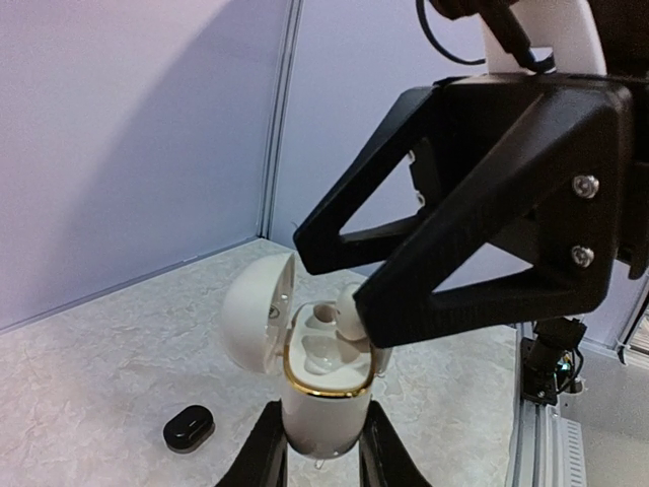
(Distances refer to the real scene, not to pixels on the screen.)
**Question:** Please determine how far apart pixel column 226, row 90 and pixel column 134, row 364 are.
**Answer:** 61.5 cm.

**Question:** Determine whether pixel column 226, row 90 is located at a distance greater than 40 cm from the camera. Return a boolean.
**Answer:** True

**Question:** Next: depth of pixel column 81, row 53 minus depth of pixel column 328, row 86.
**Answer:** -42.2 cm.

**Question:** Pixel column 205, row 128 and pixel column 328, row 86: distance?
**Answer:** 33.4 cm.

